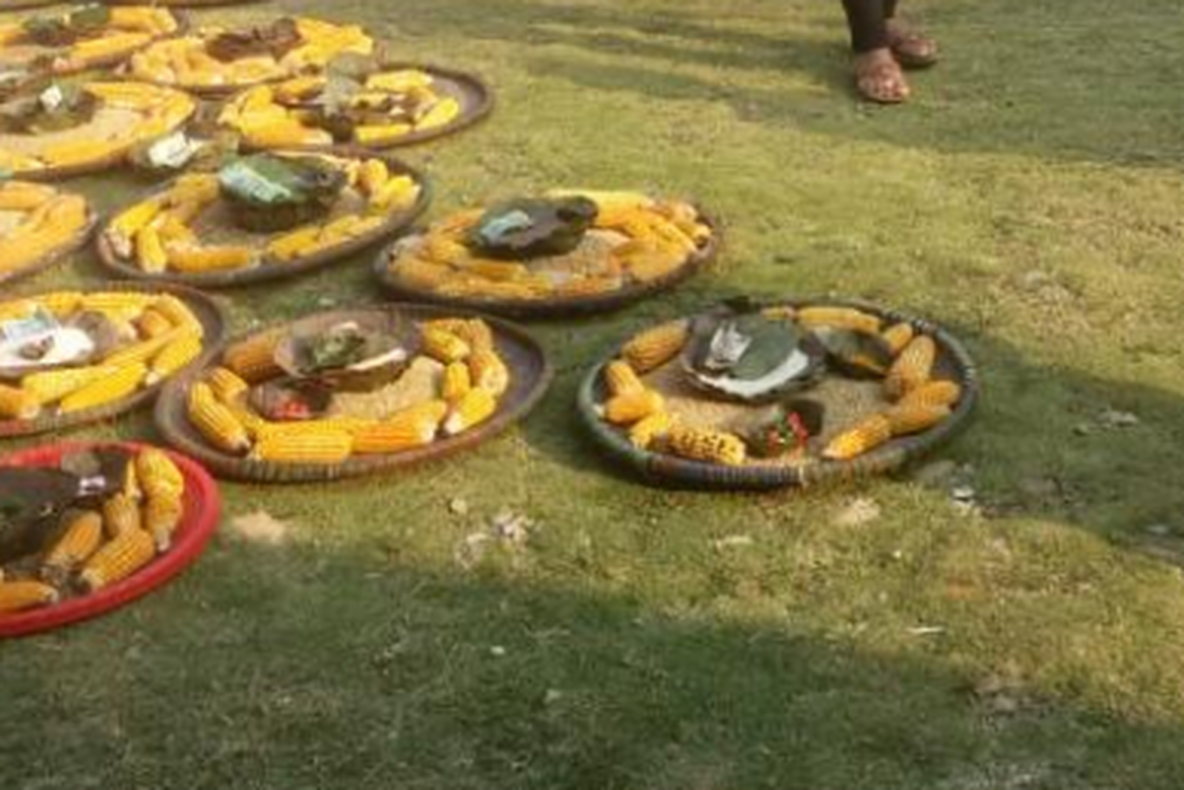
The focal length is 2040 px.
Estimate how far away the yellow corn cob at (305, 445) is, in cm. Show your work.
Opposite edges: (256, 443), (353, 443)
Real size ≈ 17.5 cm
Size in the image = 353 − 256 = 97 px
Depth = focal length × real size / size in the image = 2040 × 17.5 / 97 = 368.0 cm
